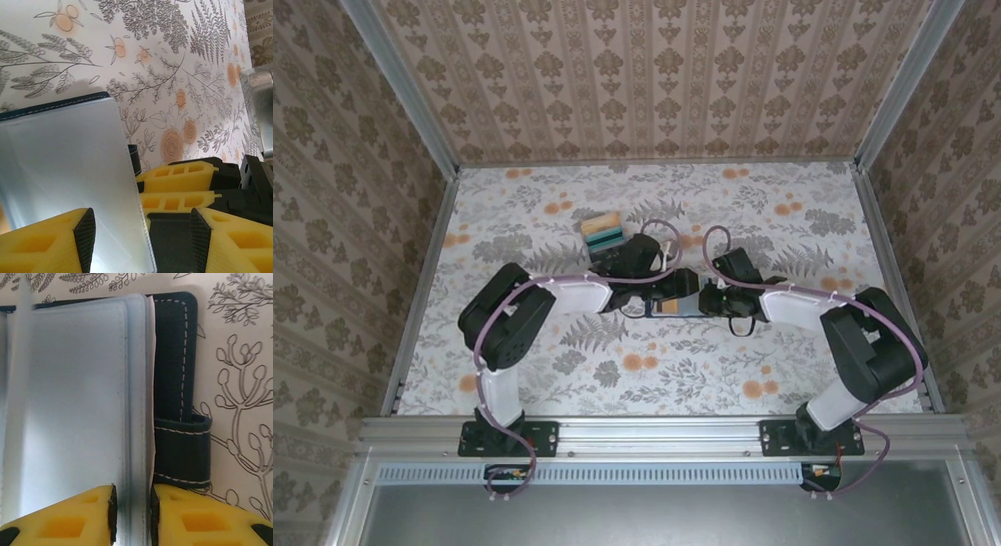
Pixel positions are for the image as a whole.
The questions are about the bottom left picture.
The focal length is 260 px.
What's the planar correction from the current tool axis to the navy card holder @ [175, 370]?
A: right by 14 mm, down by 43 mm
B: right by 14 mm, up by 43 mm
B
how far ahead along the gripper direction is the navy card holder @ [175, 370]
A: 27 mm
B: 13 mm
B
